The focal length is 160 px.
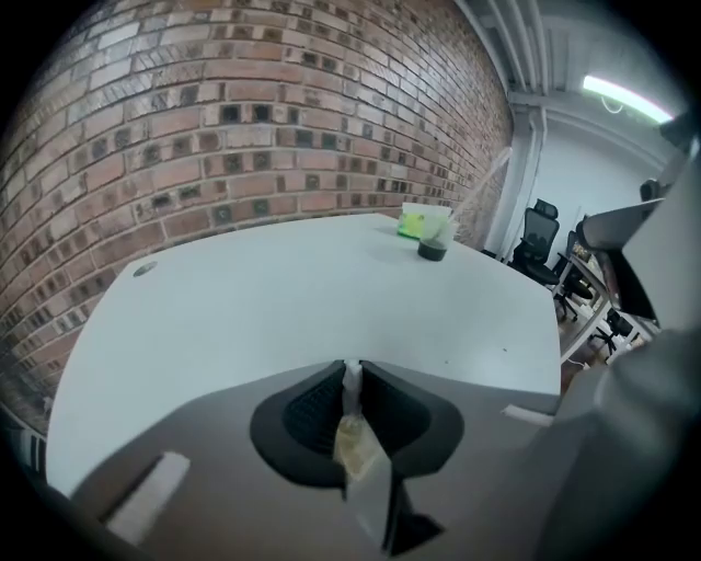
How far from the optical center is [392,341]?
0.142 meters

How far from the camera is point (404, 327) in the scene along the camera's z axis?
156 mm

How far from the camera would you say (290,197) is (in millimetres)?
407

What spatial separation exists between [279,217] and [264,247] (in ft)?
0.574

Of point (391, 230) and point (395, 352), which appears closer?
point (395, 352)

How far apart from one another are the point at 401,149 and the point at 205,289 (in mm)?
737

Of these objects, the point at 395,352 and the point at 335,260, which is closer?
the point at 395,352

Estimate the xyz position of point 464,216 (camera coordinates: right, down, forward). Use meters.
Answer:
(1.000, -0.551, 1.232)

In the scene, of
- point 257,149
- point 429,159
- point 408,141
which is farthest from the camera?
point 429,159

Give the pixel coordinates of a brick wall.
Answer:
[253,119]

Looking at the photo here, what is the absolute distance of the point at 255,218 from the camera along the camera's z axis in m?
0.378

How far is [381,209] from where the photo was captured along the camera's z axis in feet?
2.064

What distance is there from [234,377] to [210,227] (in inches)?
15.22

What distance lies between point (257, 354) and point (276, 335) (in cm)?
2.3

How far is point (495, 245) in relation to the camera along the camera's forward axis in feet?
7.156

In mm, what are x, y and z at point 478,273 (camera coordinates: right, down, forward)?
(236, -10, 263)

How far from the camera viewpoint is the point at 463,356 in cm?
12.7

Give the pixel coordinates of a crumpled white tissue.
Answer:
(352, 433)

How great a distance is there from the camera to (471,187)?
1.078 meters
